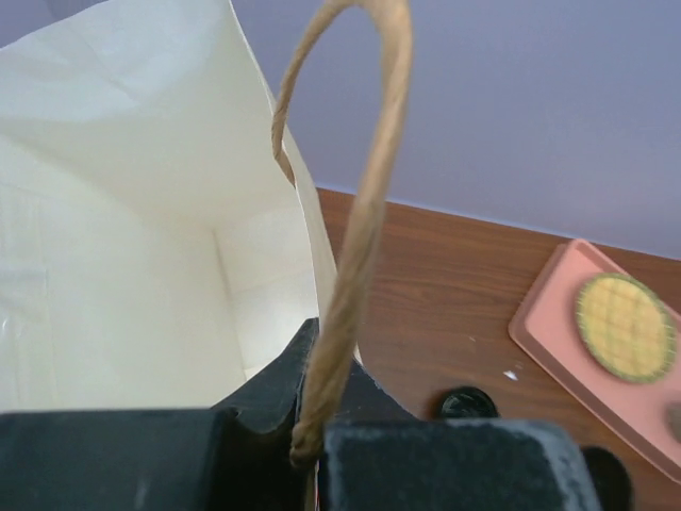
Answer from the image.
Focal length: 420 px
less depth (the spot at pixel (39,422) vs the spot at pixel (617,201)): the spot at pixel (39,422)
the spot at pixel (664,181) camera range: 59.8 centimeters
the spot at pixel (319,76)-to-spot at pixel (467,295) depth gap: 17.2 centimeters
the spot at pixel (409,343) depth from viewpoint: 62.4 centimeters
the spot at pixel (617,143) depth (from camera): 54.1 centimeters
distance from the spot at pixel (664,181) to the spot at pixel (617,143): 12.7 centimeters
